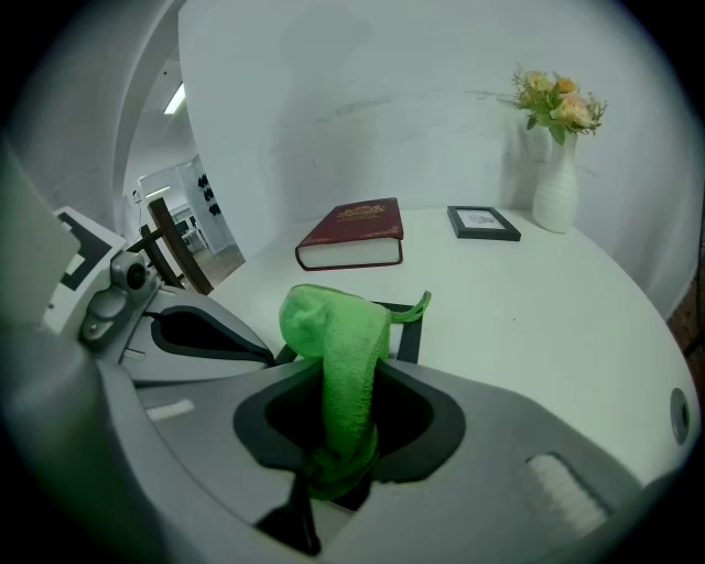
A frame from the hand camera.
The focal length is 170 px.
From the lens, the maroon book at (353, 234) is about twenty-three centimetres away.
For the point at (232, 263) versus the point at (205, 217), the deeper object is the point at (205, 217).
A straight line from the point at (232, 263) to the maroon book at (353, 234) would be three hundred thirty centimetres long.
